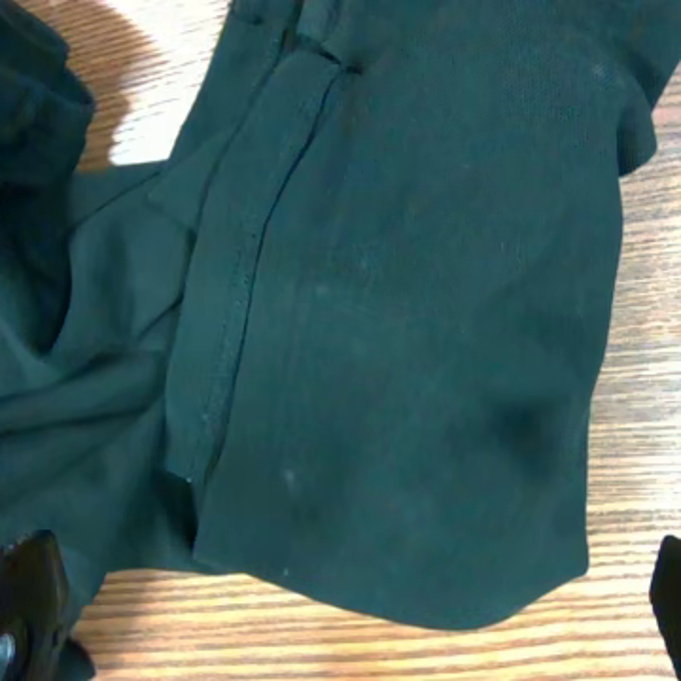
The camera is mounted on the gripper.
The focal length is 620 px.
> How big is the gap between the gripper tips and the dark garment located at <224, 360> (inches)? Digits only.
4.4
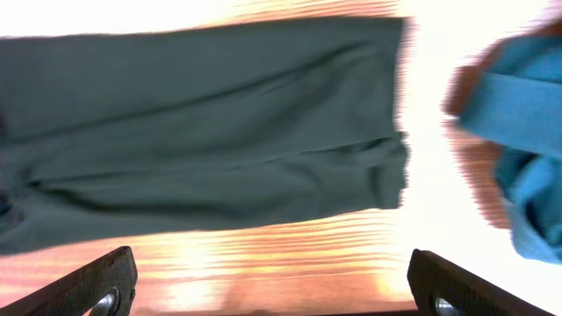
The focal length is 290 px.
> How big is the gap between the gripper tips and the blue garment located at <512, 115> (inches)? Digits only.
8.6
